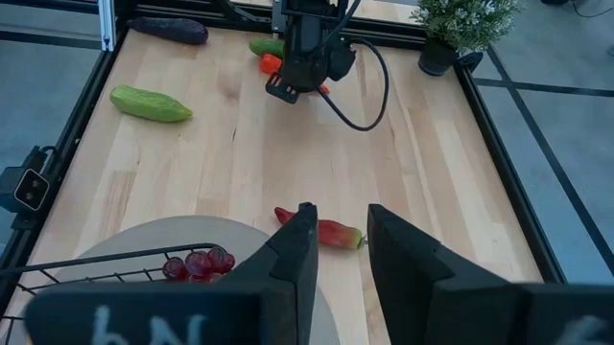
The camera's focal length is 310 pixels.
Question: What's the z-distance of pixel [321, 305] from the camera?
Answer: 15.6 in

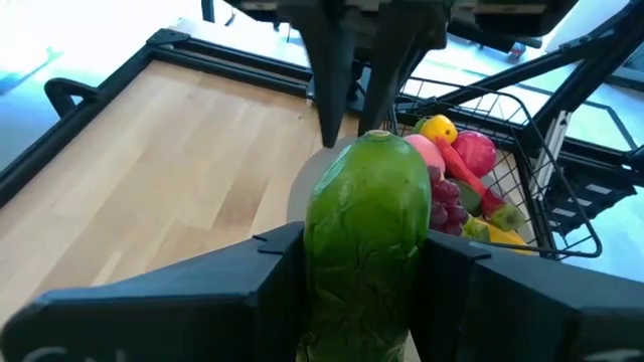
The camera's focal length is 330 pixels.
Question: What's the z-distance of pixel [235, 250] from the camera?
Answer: 2.8 in

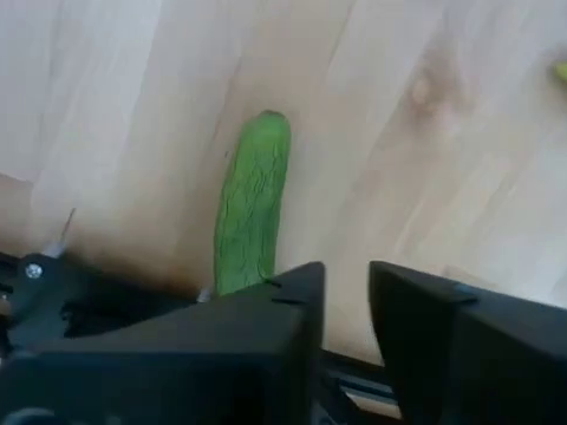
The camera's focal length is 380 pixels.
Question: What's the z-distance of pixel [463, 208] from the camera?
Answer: 10.2 in

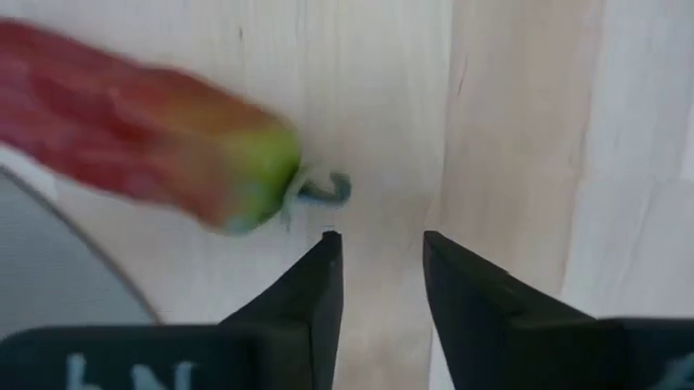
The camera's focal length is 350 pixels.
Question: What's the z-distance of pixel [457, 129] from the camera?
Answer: 4.7 in

